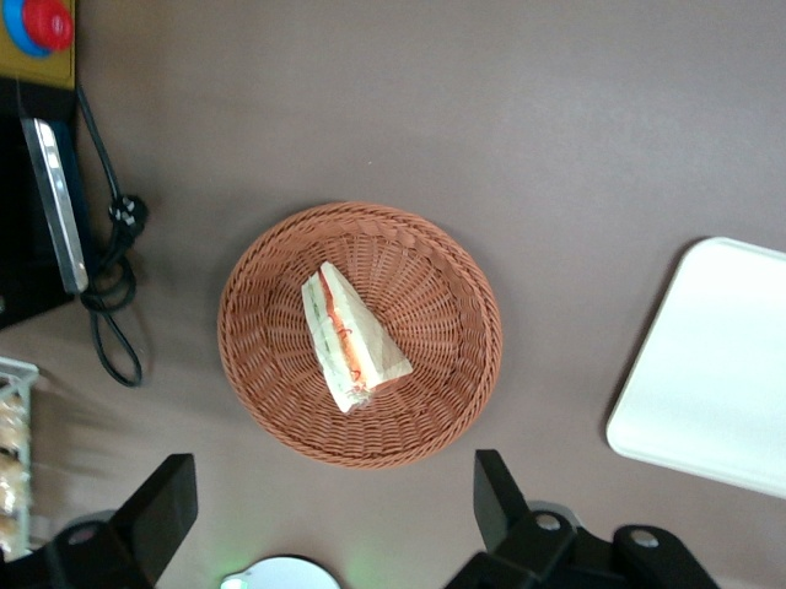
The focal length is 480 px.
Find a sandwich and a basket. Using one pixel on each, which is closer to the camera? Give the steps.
Sandwich: pixel (350, 340), depth: about 44.1 cm
Basket: pixel (430, 406), depth: about 54.1 cm
Comparison: 44.1 < 54.1
Closer: sandwich
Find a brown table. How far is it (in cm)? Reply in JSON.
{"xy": [491, 111], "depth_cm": 46.5}
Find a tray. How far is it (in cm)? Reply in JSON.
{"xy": [719, 369], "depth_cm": 52.6}
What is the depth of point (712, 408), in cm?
54.0
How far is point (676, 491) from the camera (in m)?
0.577
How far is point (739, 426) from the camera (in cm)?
54.5
